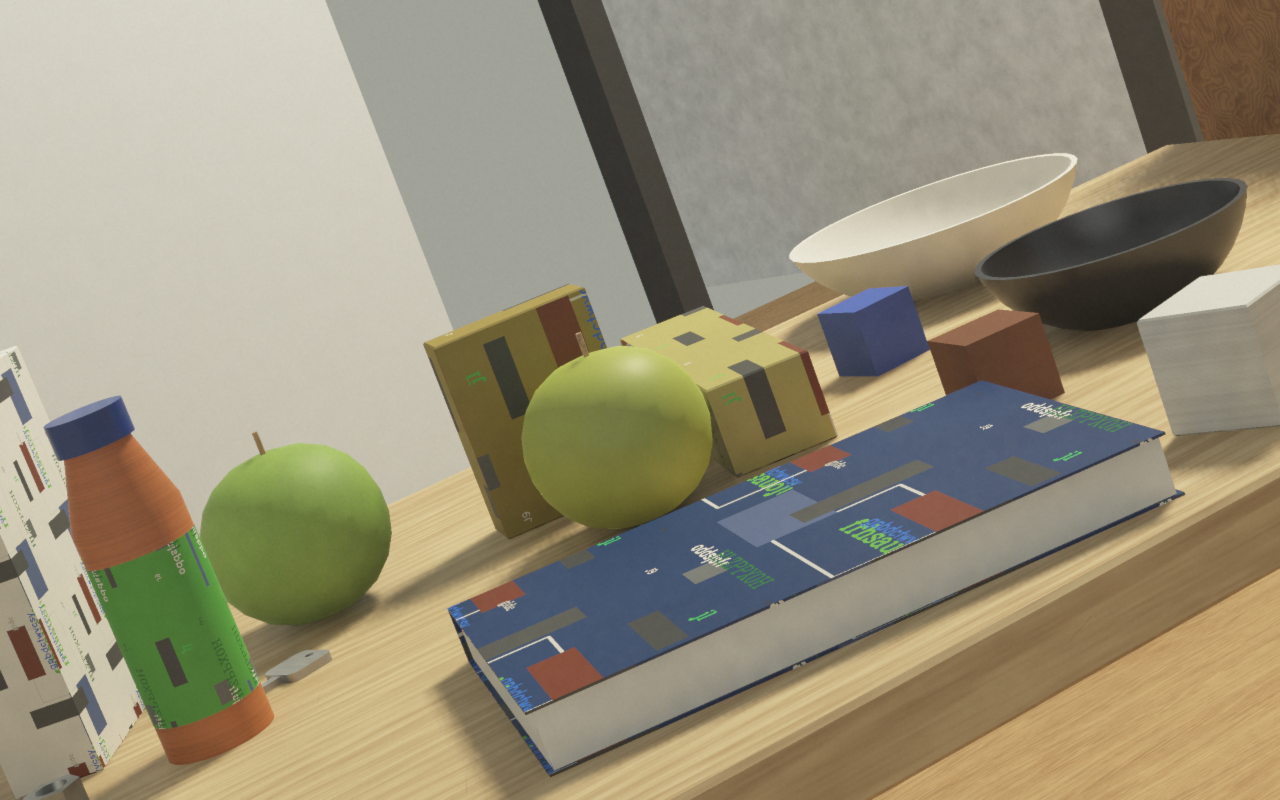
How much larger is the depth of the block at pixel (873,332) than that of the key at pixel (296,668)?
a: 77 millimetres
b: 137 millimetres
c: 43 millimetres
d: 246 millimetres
b: 137 millimetres

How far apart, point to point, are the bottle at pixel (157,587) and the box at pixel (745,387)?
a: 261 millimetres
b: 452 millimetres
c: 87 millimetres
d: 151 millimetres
a: 261 millimetres

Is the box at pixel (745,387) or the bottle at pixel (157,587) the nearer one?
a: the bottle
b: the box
a: the bottle

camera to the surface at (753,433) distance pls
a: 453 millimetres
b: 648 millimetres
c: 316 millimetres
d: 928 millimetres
d: 928 millimetres

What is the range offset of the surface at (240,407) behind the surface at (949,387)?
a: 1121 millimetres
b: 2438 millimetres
b: 2438 millimetres

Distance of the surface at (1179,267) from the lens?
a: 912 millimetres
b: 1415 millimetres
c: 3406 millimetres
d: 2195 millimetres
a: 912 millimetres

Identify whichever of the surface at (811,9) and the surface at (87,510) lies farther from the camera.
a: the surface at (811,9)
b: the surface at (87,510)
a: the surface at (811,9)

